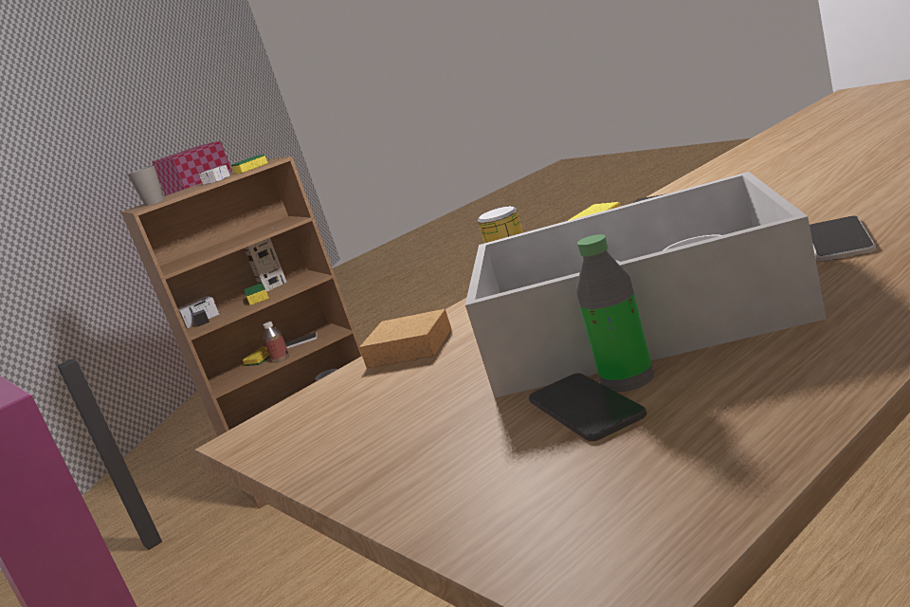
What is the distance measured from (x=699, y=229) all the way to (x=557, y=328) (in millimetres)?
323

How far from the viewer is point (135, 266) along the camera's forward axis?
4087 millimetres

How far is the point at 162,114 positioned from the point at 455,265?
6.151 feet

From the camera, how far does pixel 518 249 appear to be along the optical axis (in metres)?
1.187

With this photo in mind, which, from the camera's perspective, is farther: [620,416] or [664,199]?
[664,199]

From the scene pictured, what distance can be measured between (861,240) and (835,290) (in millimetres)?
144

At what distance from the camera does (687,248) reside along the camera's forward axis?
2.993ft

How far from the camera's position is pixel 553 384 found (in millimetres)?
957

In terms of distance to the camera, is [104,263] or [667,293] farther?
[104,263]

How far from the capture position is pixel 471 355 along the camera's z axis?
1.143 m

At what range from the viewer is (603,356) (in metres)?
0.901

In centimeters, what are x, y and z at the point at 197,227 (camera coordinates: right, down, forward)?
(-89.0, -26.4, 290.7)

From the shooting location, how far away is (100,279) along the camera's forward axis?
3.844m

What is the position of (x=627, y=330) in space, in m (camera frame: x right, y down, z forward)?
(0.182, 0.028, 0.885)

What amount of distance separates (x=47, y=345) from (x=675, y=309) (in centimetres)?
318.5

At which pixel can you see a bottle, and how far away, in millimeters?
[611,319], 879 millimeters

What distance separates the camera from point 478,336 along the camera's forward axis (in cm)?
96.7

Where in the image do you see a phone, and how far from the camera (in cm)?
(587, 407), 88.0 cm

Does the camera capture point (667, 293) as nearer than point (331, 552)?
Yes
